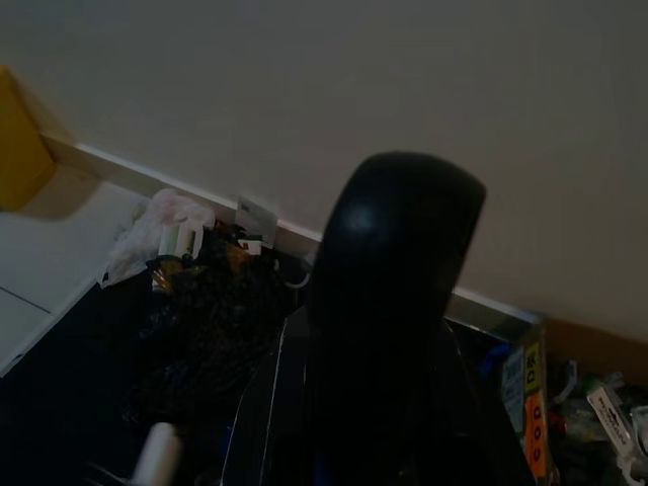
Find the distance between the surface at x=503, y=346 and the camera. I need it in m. 0.665 metres
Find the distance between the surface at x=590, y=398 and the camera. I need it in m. 0.540 metres
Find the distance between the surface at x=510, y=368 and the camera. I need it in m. 0.629 metres
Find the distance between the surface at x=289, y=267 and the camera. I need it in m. 0.772 metres
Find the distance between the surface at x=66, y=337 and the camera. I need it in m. 0.689 metres
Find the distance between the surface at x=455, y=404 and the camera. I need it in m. 0.067 metres
